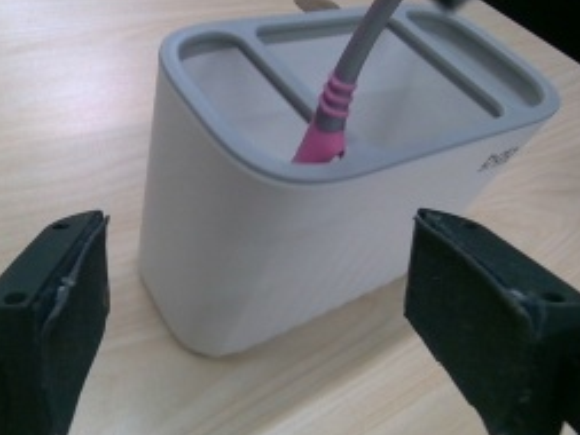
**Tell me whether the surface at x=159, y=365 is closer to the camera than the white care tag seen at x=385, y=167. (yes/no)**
I can't tell, because I don't see any white care tag.

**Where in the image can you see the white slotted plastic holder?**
x=276, y=236

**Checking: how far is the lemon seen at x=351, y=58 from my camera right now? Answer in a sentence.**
I can't spot any lemon.

